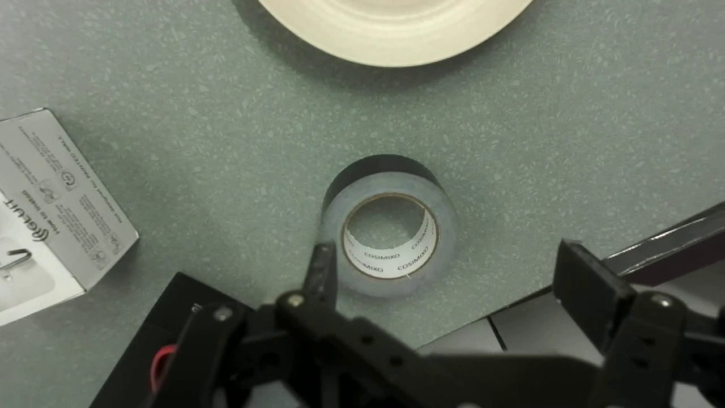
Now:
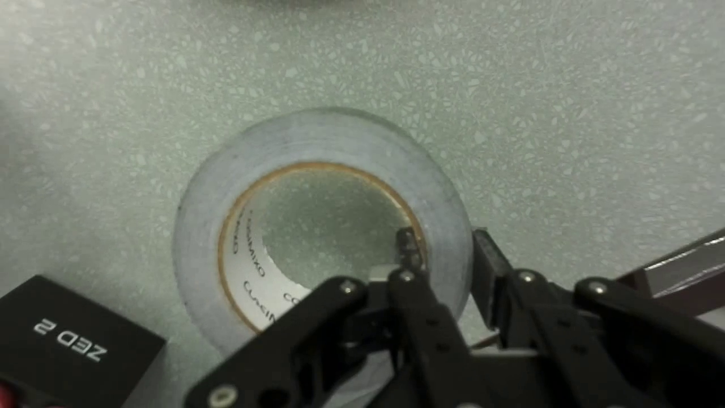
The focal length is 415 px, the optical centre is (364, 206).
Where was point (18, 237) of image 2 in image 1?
[167, 244]
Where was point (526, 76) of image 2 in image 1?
[529, 137]
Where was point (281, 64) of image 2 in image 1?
[367, 129]
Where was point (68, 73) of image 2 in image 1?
[219, 134]
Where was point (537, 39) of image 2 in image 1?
[538, 115]
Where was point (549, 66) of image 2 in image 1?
[545, 131]
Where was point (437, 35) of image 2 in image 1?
[473, 112]
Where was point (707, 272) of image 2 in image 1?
[646, 261]
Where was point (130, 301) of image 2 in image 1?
[243, 289]
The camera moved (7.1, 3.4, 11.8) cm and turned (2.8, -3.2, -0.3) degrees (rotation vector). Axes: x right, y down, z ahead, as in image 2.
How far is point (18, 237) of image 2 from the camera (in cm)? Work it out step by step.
Match in image 1: (167, 244)
Lens distortion: small
Without the rotation = (167, 244) rotated by (-2.8, 3.2, 0.3) degrees = (193, 262)
Shift in x = 193 - 18 = 175 px
Pixels from centre = 193 - 364 = -171 px
Depth = (focal length · move right - pixels from centre · move ahead) / shift = (415 · 7.1 - (-171) · 11.8) / 175 = (2946.5 - (-2017.8)) / 175 = 4964.3 / 175 = 28.4 cm
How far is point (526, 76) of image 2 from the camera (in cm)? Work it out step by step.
Match in image 1: (529, 137)
Lens distortion: small
Without the rotation = (529, 137) rotated by (-2.8, 3.2, 0.3) degrees = (556, 157)
Shift in y = 157 - 76 = 81 px
Pixels from centre = 157 - 206 = -49 px
Depth = (focal length · move down - pixels from centre · move ahead) / shift = (415 · 3.4 - (-49) · 11.8) / 81 = (1411 - (-578.2)) / 81 = 1989.2 / 81 = 24.6 cm
